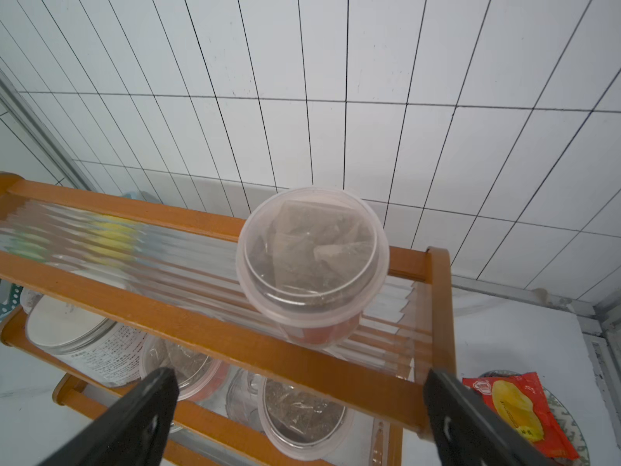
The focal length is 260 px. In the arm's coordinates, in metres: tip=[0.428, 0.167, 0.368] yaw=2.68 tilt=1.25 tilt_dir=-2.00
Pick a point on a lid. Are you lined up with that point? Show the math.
Lid: at (60, 322)
Spot straight below the gripper: (319, 446)
Error right in the picture ≈ -0.223 m
Error up in the picture ≈ 0.075 m
Picture right, in the arm's axes = (cos(yaw), sin(yaw)) = (cos(2.68), sin(2.68)) = (-0.895, 0.445)
Picture up, in the arm's axes = (-sin(yaw), cos(yaw)) = (-0.445, -0.895)
Move = error right × picture right + error up × picture up = -0.223 × (-0.895, 0.445) + 0.075 × (-0.445, -0.895) = (0.166, -0.166) m
Target = tip + move = (0.428, 0.167) + (0.166, -0.166) = (0.594, 0.001) m
Distance to move = √(0.166² + (-0.166)²) = 0.235 m
Lined up (within 0.02 m)? 0.235 ≥ 0.02, so no
